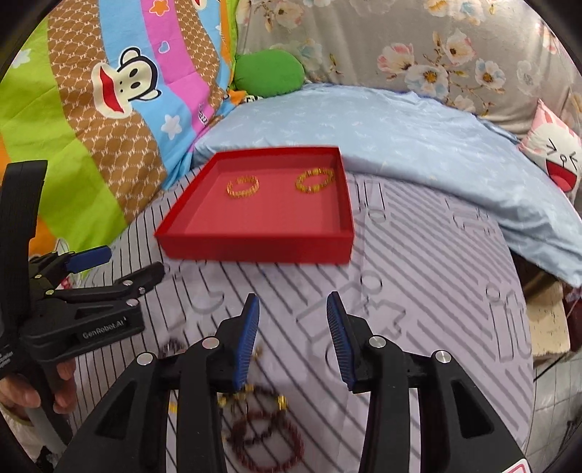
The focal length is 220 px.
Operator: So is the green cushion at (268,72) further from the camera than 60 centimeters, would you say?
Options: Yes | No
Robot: Yes
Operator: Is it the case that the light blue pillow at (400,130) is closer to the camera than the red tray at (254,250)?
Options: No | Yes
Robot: No
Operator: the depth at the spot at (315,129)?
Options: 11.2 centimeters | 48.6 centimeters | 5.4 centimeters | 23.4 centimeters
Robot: 48.6 centimeters
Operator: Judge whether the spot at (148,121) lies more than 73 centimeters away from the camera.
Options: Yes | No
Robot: No
